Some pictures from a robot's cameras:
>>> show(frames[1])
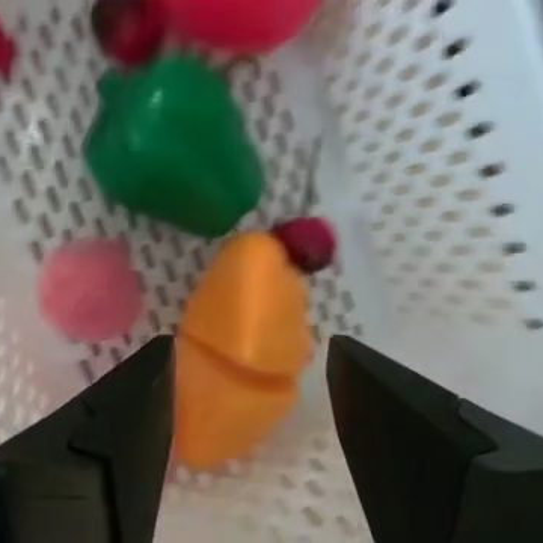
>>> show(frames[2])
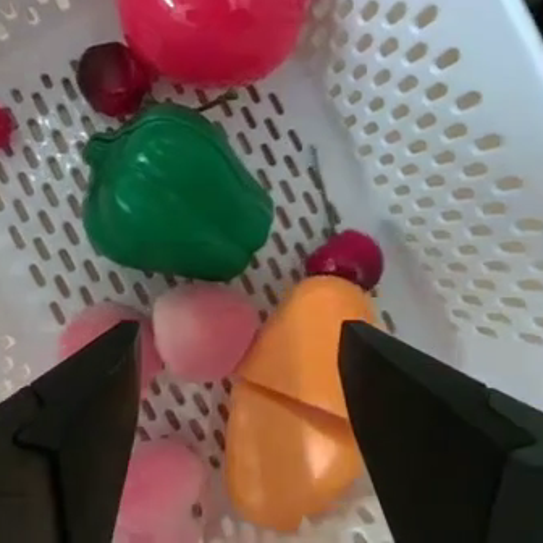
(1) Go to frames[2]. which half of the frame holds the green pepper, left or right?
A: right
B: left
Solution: B: left
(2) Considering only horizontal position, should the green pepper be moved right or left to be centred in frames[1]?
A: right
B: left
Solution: A: right
